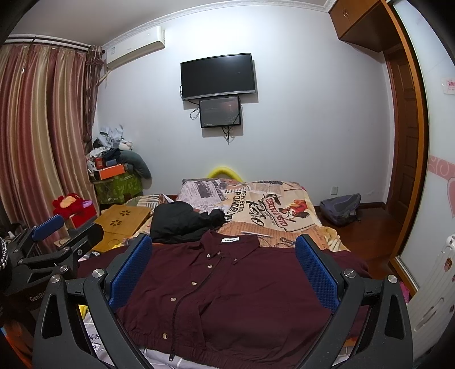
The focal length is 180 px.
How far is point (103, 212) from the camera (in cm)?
106.5
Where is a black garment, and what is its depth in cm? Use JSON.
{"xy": [176, 223], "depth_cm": 62.3}
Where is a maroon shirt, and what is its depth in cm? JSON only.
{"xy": [239, 304], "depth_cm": 29.5}
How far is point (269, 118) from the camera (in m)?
1.558
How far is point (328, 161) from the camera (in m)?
1.588
